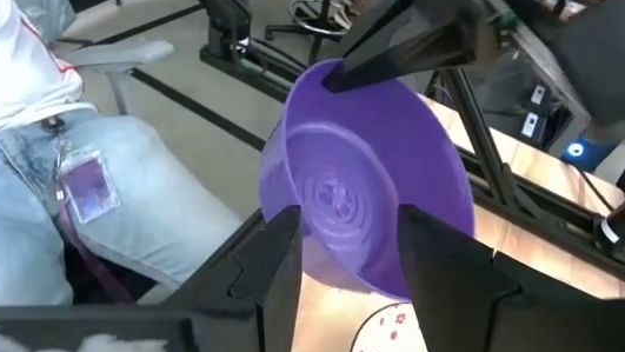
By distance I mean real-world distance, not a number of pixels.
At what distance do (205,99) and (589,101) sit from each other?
6.215 feet

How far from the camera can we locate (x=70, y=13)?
77.74 inches

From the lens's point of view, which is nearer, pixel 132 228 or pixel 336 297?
pixel 336 297

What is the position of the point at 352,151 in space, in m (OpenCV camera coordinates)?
(0.023, -0.014, 0.214)

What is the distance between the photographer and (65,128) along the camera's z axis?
2.028 ft

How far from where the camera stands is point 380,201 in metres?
0.213

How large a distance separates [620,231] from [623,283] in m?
0.067

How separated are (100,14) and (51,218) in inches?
87.60

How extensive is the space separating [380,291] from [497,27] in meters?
0.113

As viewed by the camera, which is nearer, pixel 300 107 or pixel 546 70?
pixel 546 70

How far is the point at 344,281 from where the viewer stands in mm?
151

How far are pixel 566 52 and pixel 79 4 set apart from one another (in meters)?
2.752

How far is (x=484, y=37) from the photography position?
6.01 inches

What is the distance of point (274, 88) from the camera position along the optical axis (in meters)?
0.583

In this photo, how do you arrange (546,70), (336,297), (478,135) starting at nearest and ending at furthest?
(546,70) → (336,297) → (478,135)

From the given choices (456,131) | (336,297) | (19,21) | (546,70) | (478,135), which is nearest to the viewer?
(546,70)

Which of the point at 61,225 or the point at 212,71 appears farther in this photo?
the point at 212,71

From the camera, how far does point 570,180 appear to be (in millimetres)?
551

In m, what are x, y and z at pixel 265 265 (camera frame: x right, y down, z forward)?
(-0.009, 0.016, 0.071)

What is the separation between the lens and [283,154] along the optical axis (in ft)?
0.468

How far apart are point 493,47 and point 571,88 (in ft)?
0.146

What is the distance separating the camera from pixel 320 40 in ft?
7.871

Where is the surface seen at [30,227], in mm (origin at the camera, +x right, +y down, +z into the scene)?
(-399, 73, 548)
